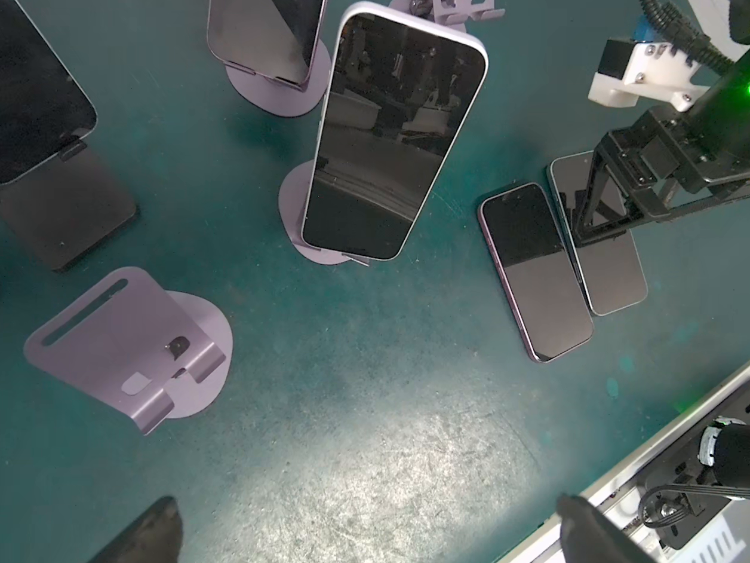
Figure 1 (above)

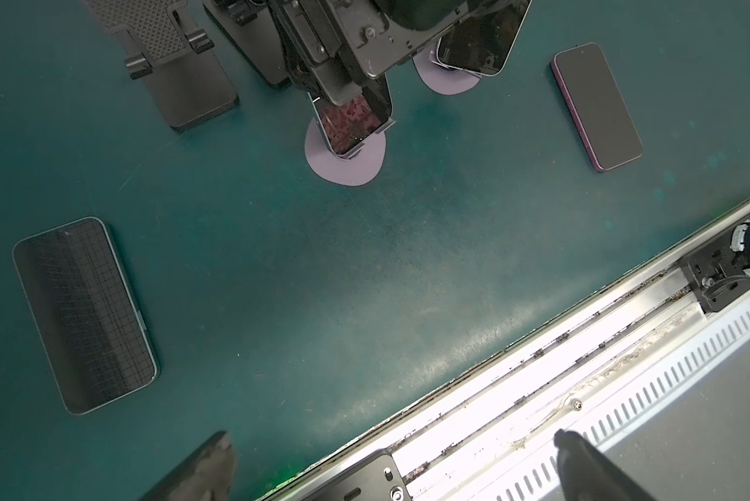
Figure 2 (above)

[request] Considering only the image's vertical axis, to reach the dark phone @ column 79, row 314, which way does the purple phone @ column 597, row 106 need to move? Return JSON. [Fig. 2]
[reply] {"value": "down"}
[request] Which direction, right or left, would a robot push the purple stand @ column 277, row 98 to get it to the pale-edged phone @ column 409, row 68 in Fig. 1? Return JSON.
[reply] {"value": "right"}
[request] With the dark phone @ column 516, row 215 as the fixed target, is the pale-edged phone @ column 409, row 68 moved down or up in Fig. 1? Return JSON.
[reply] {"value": "down"}
